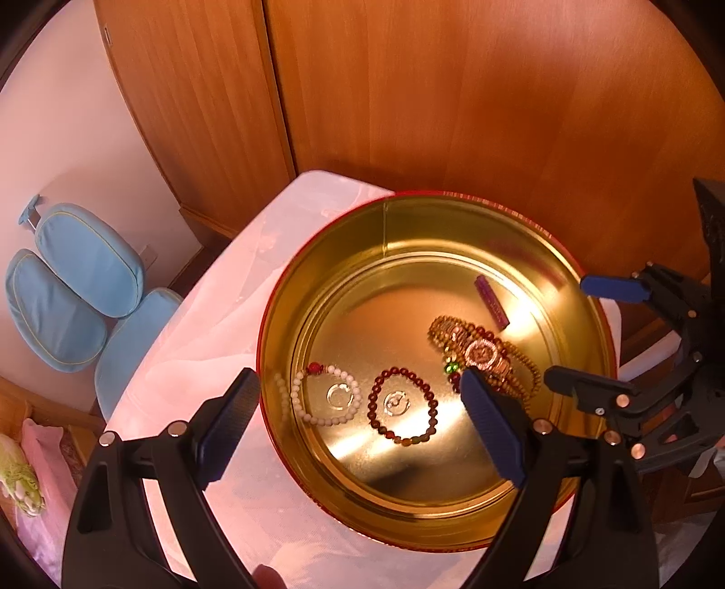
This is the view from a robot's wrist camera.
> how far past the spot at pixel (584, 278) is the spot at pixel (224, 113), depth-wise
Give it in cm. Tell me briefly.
Roughly 24.1 cm farther from the camera.
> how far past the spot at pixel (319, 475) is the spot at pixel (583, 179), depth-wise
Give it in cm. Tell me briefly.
Roughly 3.9 cm farther from the camera.
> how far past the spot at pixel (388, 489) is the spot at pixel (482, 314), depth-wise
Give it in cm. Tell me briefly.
Roughly 7.0 cm farther from the camera.
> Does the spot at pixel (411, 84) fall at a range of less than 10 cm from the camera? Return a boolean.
false
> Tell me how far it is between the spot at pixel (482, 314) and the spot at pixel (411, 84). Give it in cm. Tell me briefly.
Close to 27.1 cm.
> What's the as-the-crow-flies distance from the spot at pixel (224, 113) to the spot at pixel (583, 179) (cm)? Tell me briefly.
58.8 cm
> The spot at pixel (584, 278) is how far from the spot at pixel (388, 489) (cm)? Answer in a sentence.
I'd say 22.0 cm.
